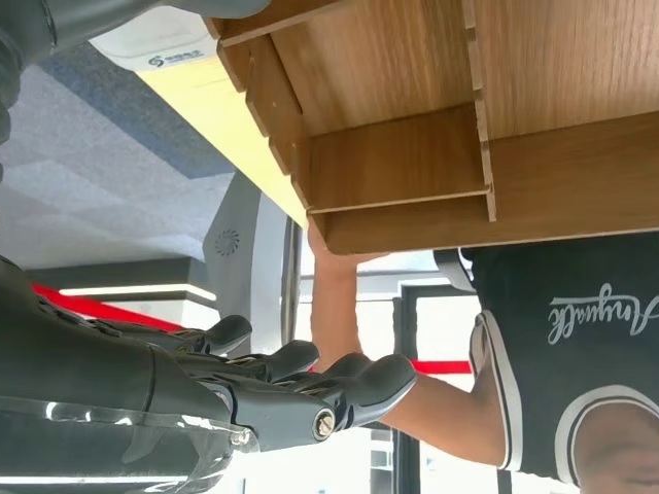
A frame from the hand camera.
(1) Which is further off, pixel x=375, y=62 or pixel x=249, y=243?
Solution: Pixel x=249, y=243 is farther.
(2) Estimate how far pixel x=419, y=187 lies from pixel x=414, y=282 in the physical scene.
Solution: It comes to 3.280 metres.
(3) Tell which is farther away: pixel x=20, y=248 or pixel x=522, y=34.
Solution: The more distant is pixel x=20, y=248.
